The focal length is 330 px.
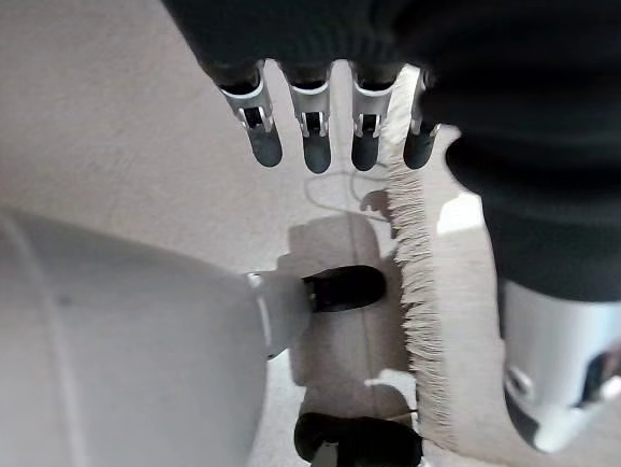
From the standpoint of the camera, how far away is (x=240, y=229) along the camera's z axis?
0.59m

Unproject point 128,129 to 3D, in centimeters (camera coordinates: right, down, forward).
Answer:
(-33.7, -19.2, 64.8)

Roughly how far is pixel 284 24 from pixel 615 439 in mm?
348

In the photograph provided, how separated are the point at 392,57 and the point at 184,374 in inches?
5.91

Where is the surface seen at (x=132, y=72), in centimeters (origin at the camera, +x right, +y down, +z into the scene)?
(-33.4, -30.2, 66.4)

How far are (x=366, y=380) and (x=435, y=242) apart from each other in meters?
0.32

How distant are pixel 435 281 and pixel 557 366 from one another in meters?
0.26

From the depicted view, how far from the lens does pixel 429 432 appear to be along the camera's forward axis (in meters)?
0.33

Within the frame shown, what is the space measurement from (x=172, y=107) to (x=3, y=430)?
0.64 m

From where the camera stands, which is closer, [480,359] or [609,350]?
[609,350]

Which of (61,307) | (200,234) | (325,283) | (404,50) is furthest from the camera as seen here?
(200,234)

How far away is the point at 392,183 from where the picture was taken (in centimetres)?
36.4

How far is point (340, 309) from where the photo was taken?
1.749ft

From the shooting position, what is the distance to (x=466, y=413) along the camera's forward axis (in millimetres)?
301

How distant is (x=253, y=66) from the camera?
0.343 feet

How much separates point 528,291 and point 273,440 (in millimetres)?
598

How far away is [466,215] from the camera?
0.32 metres

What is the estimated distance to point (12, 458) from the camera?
89 millimetres

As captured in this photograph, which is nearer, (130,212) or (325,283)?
(325,283)

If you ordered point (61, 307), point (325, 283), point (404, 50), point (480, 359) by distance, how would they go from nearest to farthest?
point (404, 50), point (61, 307), point (480, 359), point (325, 283)

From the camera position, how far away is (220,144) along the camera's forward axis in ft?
2.03

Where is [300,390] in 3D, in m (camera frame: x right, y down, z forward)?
(-0.017, 0.267, 0.560)

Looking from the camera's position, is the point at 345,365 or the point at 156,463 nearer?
the point at 156,463
